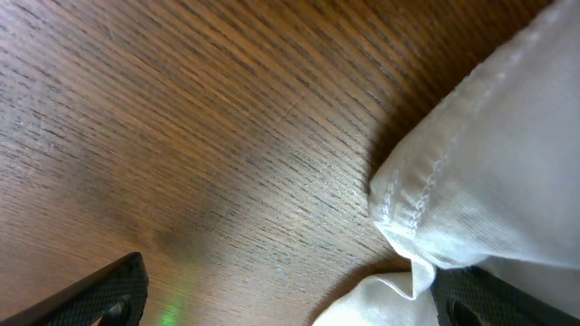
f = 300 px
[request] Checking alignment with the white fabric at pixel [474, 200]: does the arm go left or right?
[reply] Going by the photo, right.
